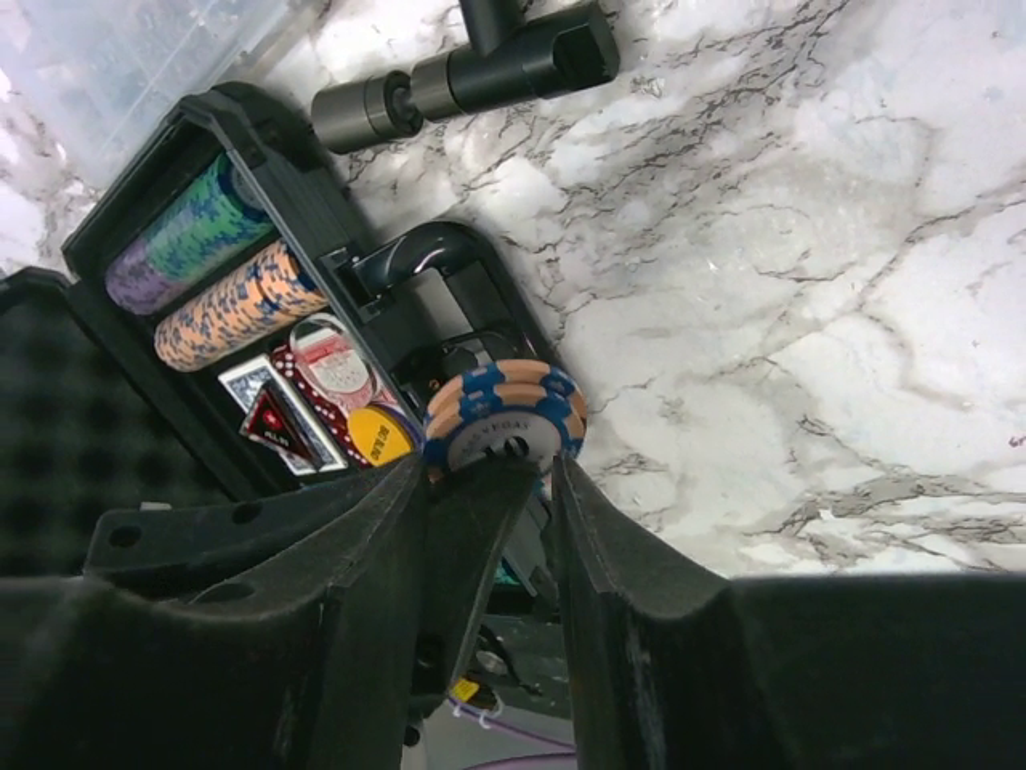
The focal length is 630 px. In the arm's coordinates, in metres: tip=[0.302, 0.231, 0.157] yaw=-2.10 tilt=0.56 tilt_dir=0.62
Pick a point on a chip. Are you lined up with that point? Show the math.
Chip: at (521, 421)
Where the gripper would land: (497, 464)
Error right in the image ≈ 0.003 m
Error up in the image ≈ 0.011 m
Image right, in the arm's axes = (cos(yaw), sin(yaw)) = (cos(-2.10), sin(-2.10)) = (-0.505, -0.863)
Image up, in the arm's axes = (-sin(yaw), cos(yaw)) = (0.863, -0.505)
Move = error right × image right + error up × image up = 0.003 × (-0.505, -0.863) + 0.011 × (0.863, -0.505) = (0.008, -0.008) m
Target = tip + move = (0.302, 0.231) + (0.008, -0.008) = (0.310, 0.223) m
Distance to move = √(0.008² + (-0.008)²) = 0.011 m
Lined up (within 0.02 m)? 0.011 < 0.02, so yes
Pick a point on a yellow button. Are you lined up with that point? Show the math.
Yellow button: at (379, 433)
Where the gripper would land: (497, 464)
Error right in the image ≈ -0.145 m
Error up in the image ≈ -0.132 m (measured parallel to the ground, though from here the point appears above the landing spot)
Image right, in the arm's axes = (cos(yaw), sin(yaw)) = (cos(-2.10), sin(-2.10)) = (-0.505, -0.863)
Image up, in the arm's axes = (-sin(yaw), cos(yaw)) = (0.863, -0.505)
Move = error right × image right + error up × image up = -0.145 × (-0.505, -0.863) + (-0.132) × (0.863, -0.505) = (-0.041, 0.192) m
Target = tip + move = (0.302, 0.231) + (-0.041, 0.192) = (0.261, 0.423) m
Distance to move = √((-0.041)² + 0.192²) = 0.196 m
Lined up (within 0.02 m)? 0.196 ≥ 0.02, so no
